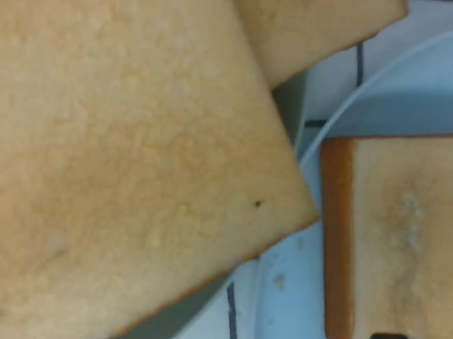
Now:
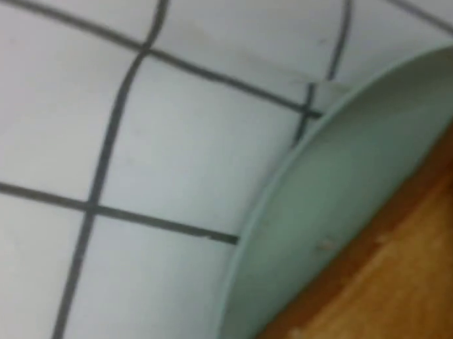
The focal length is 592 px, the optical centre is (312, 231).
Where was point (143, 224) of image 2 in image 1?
out of view
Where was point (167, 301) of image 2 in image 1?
out of view
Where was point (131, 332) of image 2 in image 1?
out of view
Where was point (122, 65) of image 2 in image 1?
out of view
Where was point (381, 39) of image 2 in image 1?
out of view
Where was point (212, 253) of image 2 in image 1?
out of view
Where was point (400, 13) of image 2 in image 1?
out of view
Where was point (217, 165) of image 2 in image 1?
out of view
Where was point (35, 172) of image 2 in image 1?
out of view
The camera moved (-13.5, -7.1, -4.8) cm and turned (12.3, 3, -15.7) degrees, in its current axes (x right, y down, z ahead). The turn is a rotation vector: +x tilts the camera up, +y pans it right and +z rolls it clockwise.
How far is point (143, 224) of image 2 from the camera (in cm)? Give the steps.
Match in image 1: out of view, so can't triangulate
Depth by eye ≈ 14.8 cm
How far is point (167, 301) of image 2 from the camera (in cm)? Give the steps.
Match in image 1: out of view, so can't triangulate
Depth by eye ≈ 15.3 cm
